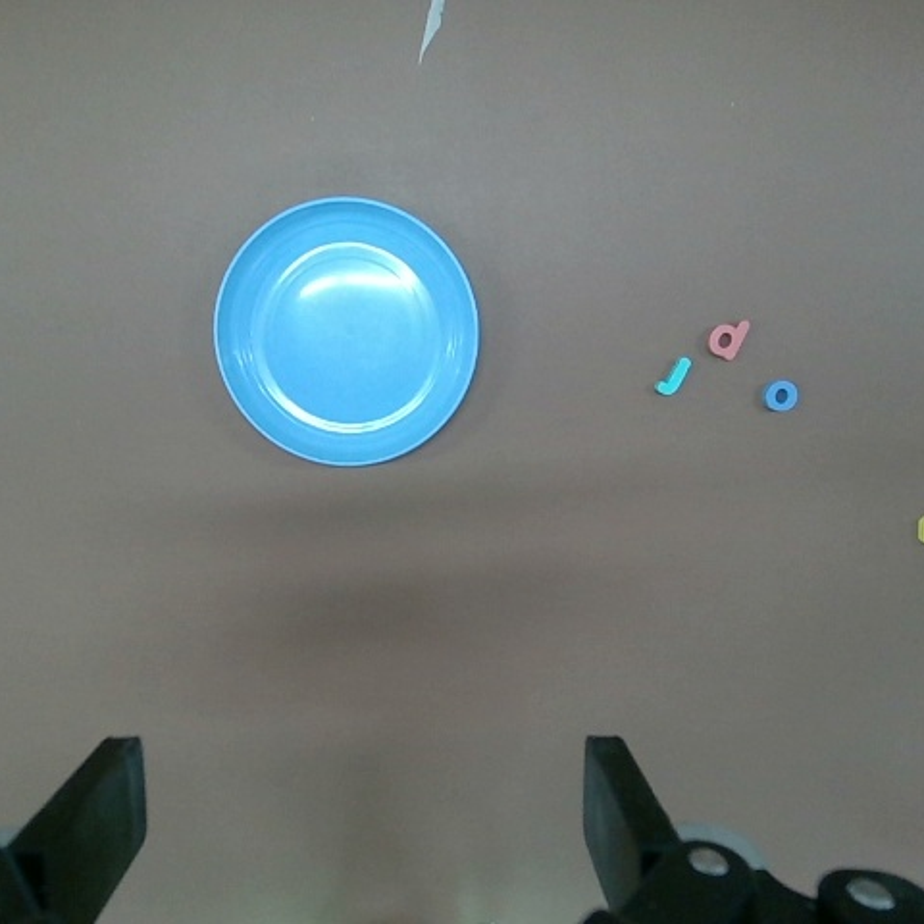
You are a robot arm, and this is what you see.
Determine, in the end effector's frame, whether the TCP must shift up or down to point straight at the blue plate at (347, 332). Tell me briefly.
It's up in the gripper's frame.
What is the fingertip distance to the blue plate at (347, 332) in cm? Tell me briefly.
The blue plate at (347, 332) is 44.6 centimeters away.
